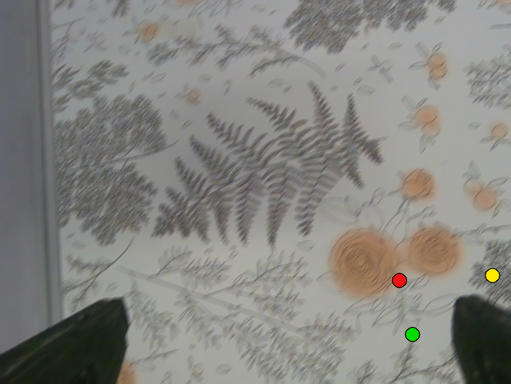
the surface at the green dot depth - 19 cm.
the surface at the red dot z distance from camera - 20 cm.
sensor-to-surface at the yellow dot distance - 19 cm.
